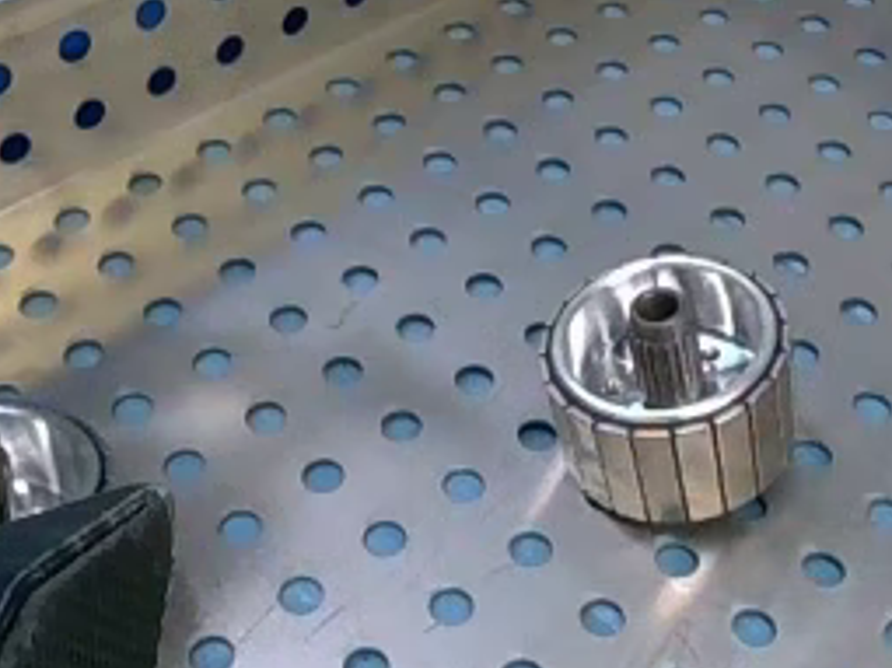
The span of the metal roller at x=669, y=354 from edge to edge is 1.3 inches.
